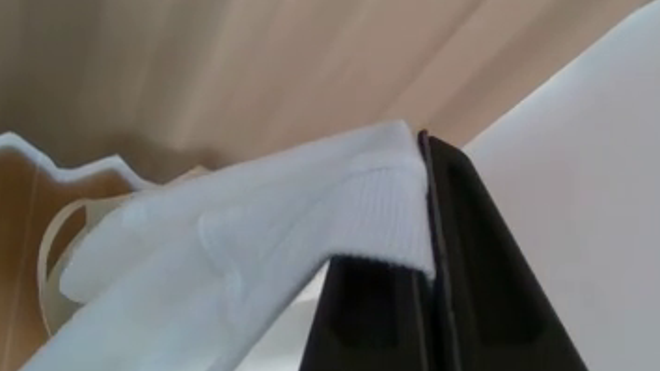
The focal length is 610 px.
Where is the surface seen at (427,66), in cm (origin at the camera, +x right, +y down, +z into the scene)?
(18.2, -21.9, 109.2)

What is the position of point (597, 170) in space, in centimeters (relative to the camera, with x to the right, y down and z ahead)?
(45.6, -2.6, 99.0)

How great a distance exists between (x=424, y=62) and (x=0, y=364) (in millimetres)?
941

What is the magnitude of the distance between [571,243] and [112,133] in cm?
91.4

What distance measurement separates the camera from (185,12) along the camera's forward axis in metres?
0.944

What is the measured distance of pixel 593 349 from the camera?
956 millimetres

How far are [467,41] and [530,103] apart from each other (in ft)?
0.690

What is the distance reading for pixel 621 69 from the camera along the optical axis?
969 millimetres

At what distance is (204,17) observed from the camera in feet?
3.077

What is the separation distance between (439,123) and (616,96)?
1.272 ft

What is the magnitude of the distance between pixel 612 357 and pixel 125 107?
972 mm

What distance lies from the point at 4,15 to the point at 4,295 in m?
0.526

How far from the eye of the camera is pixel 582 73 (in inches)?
41.03

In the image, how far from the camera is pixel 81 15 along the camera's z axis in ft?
3.058

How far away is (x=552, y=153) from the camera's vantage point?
108.6cm

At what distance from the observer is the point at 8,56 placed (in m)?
1.057

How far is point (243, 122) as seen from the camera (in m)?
1.223

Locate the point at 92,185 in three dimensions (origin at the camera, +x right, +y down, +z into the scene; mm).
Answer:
(-511, 0, 1332)
